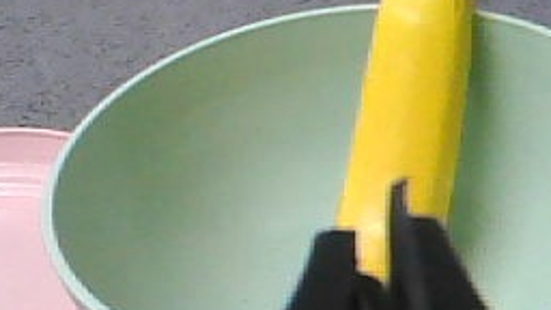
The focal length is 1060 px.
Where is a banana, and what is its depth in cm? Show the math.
Pixel: (407, 132)
Endpoints: (359, 99), (461, 118)
Apparent span = √((461 − 359)² + (118 − 99)²) = 104 px
Real span ≈ 3.8 cm
Distance = focal length × real span ÷ apparent span = 1060 × 3.8 ÷ 104 = 38.7 cm
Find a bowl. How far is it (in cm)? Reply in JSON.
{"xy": [192, 190], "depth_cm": 40.9}
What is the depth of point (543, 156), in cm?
40.5
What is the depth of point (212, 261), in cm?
40.2
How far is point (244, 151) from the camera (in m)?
0.42
